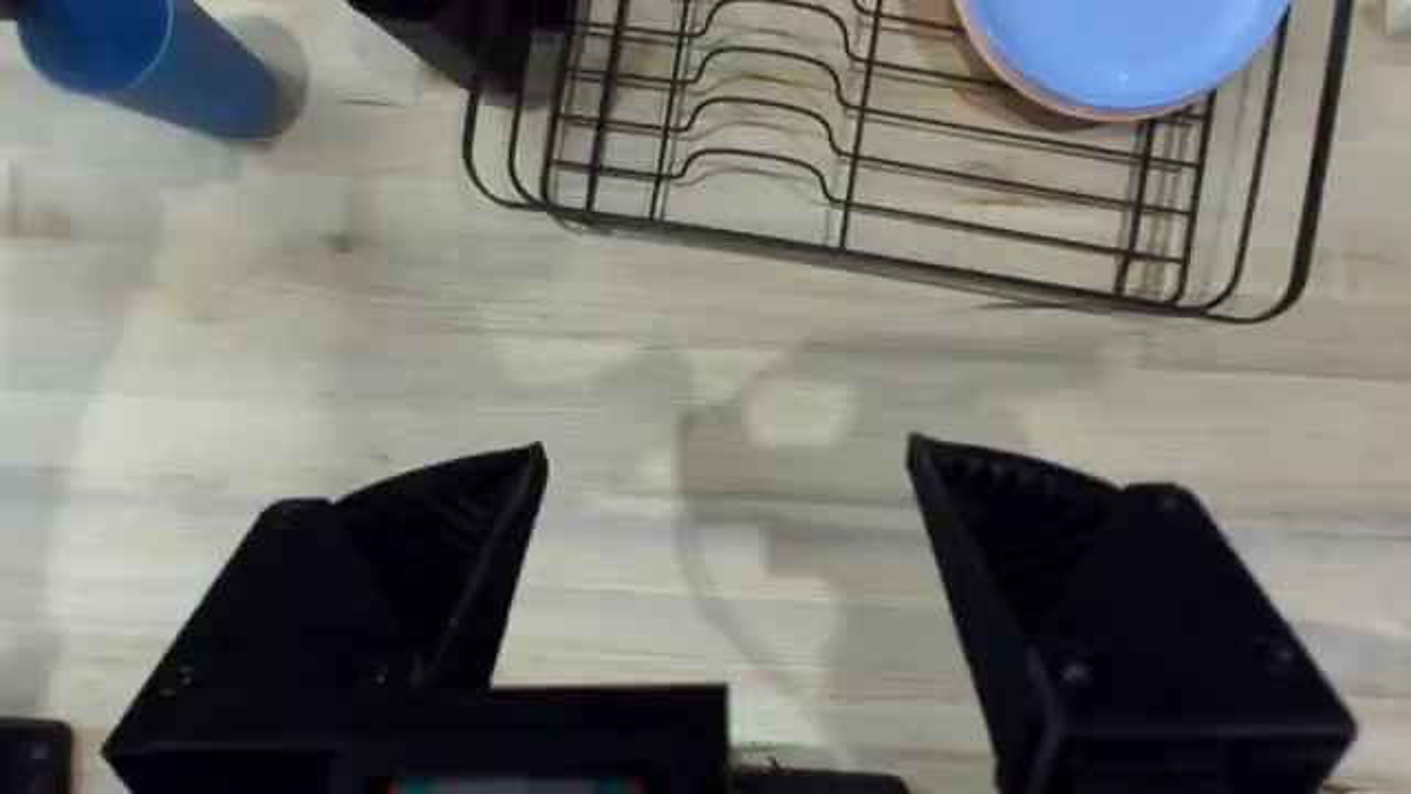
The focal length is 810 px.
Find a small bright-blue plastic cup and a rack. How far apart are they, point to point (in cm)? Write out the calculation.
Small bright-blue plastic cup: at (104, 40), depth ≈ 41.6 cm
Rack: at (816, 106), depth ≈ 47.3 cm
Gap across the image ≈ 37.5 cm
Depth gap = 47.3 − 41.6 = 5.7 cm
Straight-line distance = √(gap across the image² + depth gap²) = √(37.5² + 5.7²) = 37.9 cm
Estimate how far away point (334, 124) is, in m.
0.48
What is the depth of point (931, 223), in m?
0.47
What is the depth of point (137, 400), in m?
0.48
